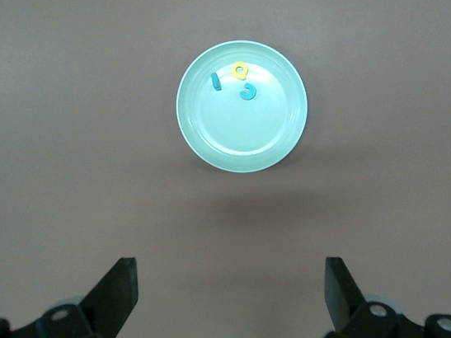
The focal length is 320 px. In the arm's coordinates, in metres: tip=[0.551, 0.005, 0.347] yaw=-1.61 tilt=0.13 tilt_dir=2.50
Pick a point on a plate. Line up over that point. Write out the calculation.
Plate: at (241, 131)
Going straight down, the gripper lands at: (261, 141)
Gap right in the picture: about -0.031 m
Gap up in the picture: about 0.016 m
Picture right, in the arm's axes = (cos(yaw), sin(yaw)) = (cos(-1.61), sin(-1.61)) = (-0.039, -0.999)
Picture up, in the arm's axes = (-sin(yaw), cos(yaw)) = (0.999, -0.039)
Move = gap right * picture right + gap up * picture up = -0.031 * (-0.039, -0.999) + 0.016 * (0.999, -0.039) = (0.017, 0.030) m
New position = tip + move = (0.551, 0.005) + (0.017, 0.030) = (0.568, 0.035) m
Distance to move = sqrt(0.017^2 + 0.030^2) = 0.034 m
Lined up before the move (within 0.02 m)? 0.034 >= 0.02, so no
